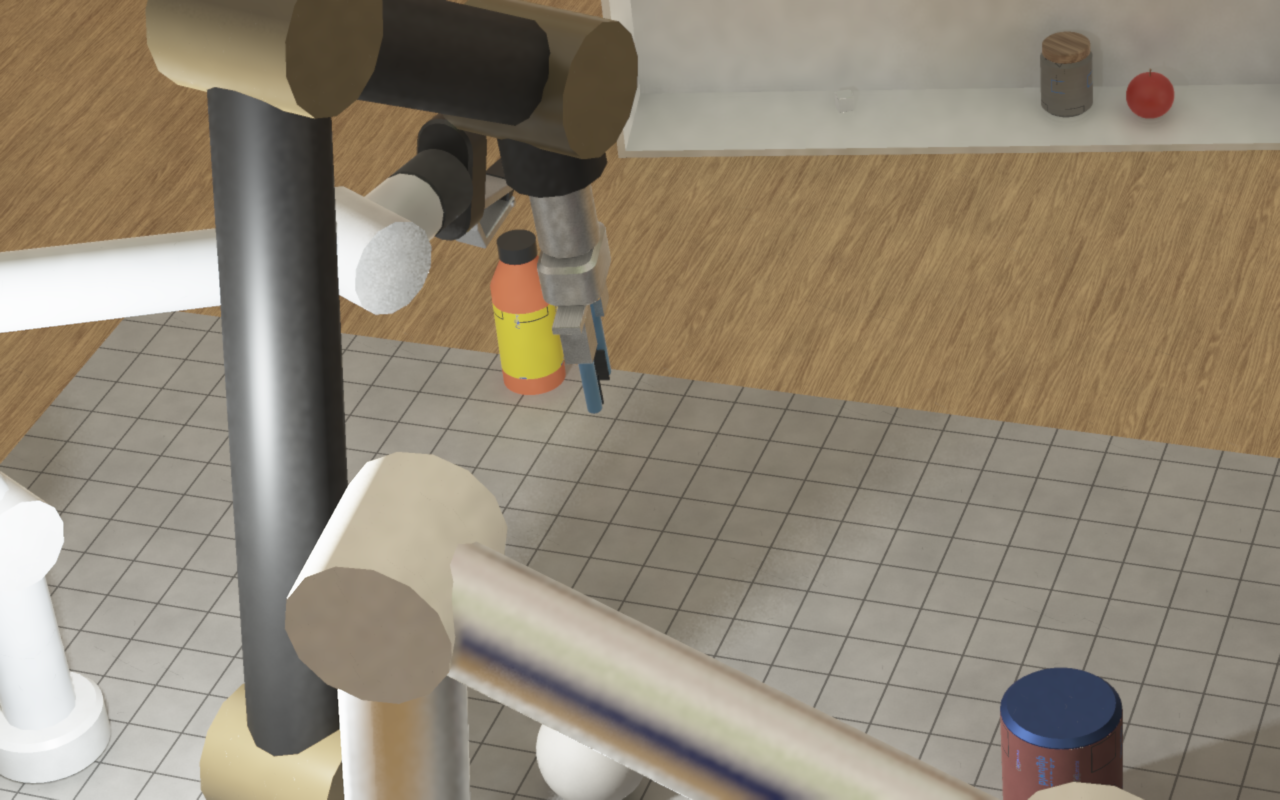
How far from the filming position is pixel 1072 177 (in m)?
3.97

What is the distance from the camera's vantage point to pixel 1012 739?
6.192 feet

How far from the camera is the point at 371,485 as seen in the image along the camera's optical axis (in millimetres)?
1625

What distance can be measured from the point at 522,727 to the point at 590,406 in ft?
0.72

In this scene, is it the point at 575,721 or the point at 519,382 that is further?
the point at 519,382

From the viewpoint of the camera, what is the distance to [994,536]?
2211 mm

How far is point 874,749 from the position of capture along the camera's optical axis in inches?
60.69

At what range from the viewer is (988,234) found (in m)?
3.88

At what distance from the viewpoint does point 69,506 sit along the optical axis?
92.25 inches

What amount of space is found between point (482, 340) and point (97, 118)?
2.763 ft

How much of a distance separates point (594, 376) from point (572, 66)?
25.9cm

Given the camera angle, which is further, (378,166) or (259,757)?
(378,166)

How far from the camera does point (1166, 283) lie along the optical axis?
3752 mm

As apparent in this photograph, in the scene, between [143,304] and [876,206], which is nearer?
[143,304]

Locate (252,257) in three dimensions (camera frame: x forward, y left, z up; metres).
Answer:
(1.723, 0.214, 0.079)

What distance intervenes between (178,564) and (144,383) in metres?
0.24

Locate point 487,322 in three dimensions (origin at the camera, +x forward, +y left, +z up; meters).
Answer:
(3.818, 0.187, 0.095)
